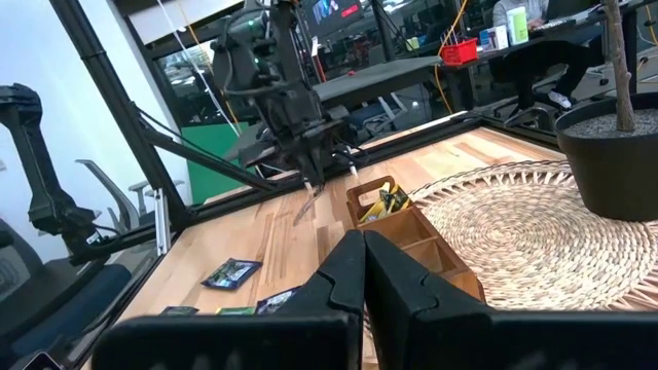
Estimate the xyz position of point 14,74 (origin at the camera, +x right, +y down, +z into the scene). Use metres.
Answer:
(-2.132, -0.743, 2.189)

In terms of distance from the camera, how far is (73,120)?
2.432 m

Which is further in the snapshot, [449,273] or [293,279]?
[293,279]

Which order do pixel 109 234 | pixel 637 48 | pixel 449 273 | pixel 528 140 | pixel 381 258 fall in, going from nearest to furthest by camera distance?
pixel 381 258 → pixel 449 273 → pixel 528 140 → pixel 109 234 → pixel 637 48

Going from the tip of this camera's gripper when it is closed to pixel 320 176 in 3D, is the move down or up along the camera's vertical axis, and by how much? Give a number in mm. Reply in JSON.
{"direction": "up", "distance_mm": 34}

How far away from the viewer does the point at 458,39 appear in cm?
246.6

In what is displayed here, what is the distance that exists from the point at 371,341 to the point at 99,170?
8.952 feet

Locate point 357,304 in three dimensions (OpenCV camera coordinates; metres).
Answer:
(0.004, 0.022, 0.061)

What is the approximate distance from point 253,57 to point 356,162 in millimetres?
389

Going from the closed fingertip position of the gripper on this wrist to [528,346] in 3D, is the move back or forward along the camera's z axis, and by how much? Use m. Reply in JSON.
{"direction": "back", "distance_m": 0.074}

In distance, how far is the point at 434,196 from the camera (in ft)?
1.682

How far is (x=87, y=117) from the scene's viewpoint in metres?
2.522

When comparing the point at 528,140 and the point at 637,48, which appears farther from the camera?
the point at 637,48

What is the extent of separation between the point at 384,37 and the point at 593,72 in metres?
2.159

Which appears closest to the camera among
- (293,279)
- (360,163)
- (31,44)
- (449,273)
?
(449,273)

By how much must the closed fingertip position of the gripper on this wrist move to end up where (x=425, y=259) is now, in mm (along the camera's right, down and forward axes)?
(77, 54, 220)

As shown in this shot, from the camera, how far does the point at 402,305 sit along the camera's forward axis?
0.212 feet

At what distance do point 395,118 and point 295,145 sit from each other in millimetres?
3030

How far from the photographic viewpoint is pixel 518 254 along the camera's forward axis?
0.340 m

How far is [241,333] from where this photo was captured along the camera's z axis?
0.113ft

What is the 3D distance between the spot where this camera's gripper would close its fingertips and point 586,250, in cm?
31.1

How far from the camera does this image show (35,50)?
2.295m

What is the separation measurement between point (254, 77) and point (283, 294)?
0.275 metres

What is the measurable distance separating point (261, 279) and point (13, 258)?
168.4 cm

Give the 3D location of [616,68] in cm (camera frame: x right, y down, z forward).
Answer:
(26.1, -11.0, 30.8)

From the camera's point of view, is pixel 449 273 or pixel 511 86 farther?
pixel 511 86

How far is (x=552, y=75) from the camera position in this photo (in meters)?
2.577
